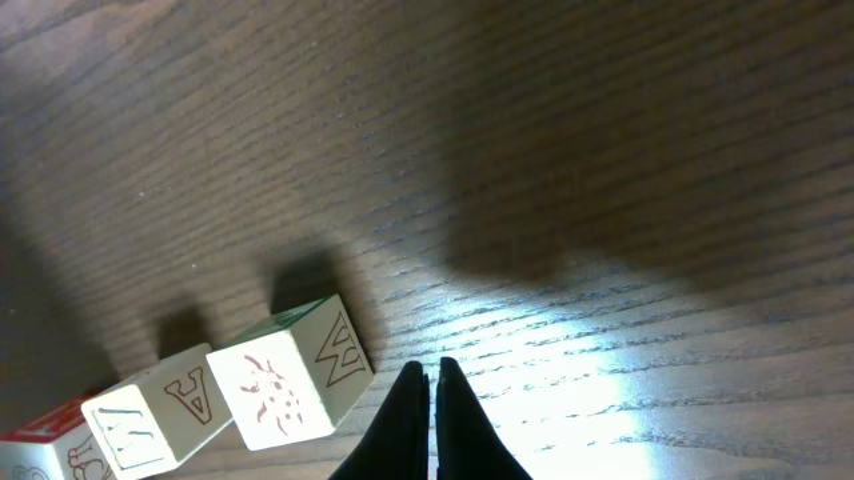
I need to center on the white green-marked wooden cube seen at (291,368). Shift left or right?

left

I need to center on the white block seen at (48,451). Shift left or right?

left

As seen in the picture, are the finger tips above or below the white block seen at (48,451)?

above

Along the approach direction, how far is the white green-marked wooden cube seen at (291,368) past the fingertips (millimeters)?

about 14 millimetres

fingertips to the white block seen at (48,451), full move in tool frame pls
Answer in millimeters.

left: 130 millimetres; down: 58 millimetres; forward: 32 millimetres

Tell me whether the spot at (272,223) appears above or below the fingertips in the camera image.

above

